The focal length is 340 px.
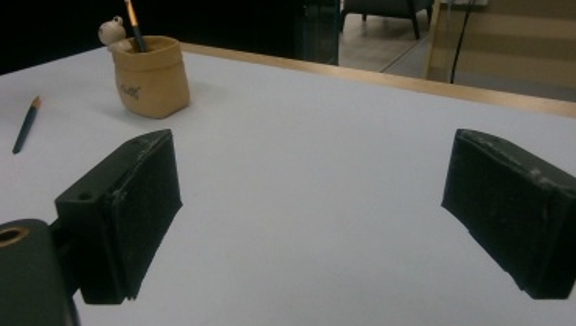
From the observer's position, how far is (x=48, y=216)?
257 millimetres

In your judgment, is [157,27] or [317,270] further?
[157,27]

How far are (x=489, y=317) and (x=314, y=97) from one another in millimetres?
308

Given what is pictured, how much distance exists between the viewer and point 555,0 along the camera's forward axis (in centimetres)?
117.4

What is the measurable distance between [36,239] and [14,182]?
0.303 metres

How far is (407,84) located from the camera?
503mm

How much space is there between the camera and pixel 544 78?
131.1 cm

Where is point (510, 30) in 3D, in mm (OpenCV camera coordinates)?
(860, -515, 1286)

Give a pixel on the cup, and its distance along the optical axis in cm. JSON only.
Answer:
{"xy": [152, 76], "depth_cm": 36.3}

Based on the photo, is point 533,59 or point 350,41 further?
point 350,41

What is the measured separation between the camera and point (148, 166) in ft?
0.278

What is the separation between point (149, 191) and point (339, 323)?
136 millimetres

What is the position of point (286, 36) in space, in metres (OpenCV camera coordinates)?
(-0.007, -0.599, 1.586)

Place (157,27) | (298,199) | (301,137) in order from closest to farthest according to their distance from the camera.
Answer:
(298,199) < (301,137) < (157,27)

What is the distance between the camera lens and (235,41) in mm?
1474

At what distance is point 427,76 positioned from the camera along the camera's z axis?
154.8 cm

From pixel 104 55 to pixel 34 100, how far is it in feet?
0.743

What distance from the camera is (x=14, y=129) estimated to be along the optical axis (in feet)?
1.256
